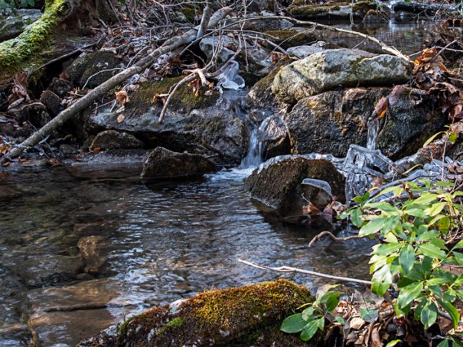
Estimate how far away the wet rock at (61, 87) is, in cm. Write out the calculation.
Endpoints: (51, 80), (70, 92)
Real span ≈ 29.8 cm
Span in the image = √((70 − 51)² + (92 − 80)²) = 22 px
Focal length ≈ 630 px
Depth = focal length × real span ÷ span in the image = 630 × 29.8 ÷ 22 = 853.4 cm
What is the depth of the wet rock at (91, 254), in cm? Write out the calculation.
Endpoints: (91, 235), (91, 274)
Real span ≈ 29.8 cm
Span in the image = 274 − 235 = 39 px
Depth = focal length × real span ÷ span in the image = 630 × 29.8 ÷ 39 = 481.4 cm
